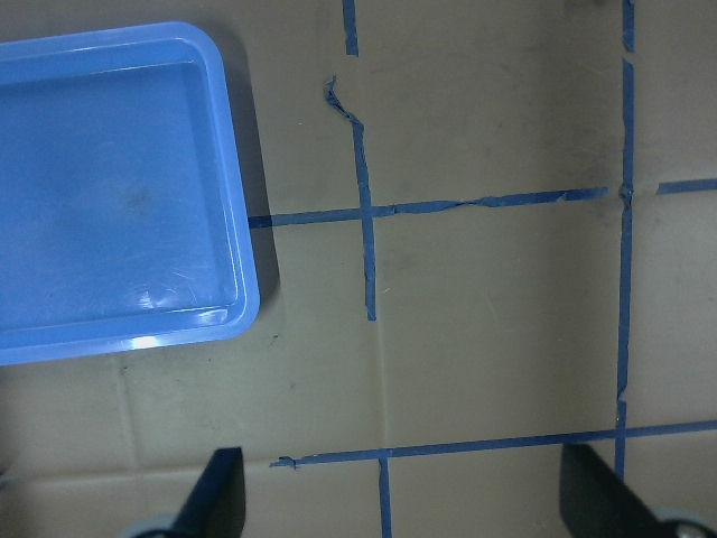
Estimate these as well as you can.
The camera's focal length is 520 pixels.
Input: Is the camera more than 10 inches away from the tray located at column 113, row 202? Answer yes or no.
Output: yes
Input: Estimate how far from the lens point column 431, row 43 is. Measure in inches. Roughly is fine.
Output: about 17 inches
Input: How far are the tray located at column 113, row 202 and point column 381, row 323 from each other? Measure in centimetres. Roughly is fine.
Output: about 27 centimetres
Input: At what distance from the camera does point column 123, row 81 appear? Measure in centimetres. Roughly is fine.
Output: about 44 centimetres
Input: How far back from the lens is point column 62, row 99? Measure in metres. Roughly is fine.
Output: about 0.44 metres
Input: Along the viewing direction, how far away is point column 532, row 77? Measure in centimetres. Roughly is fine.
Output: about 45 centimetres
